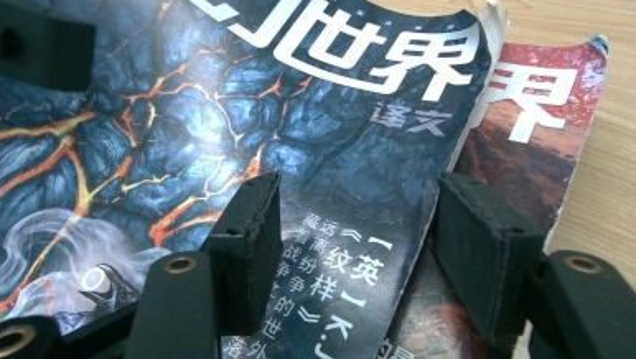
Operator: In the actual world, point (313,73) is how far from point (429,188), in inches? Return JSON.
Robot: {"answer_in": 3.2}
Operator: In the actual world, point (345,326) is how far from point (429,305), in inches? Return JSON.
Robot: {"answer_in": 1.0}
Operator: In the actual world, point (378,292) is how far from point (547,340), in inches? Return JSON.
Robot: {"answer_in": 1.6}
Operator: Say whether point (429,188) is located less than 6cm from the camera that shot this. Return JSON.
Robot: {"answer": false}
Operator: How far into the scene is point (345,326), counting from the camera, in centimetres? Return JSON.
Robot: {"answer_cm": 9.6}
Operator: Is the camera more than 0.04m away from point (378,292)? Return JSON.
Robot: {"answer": true}
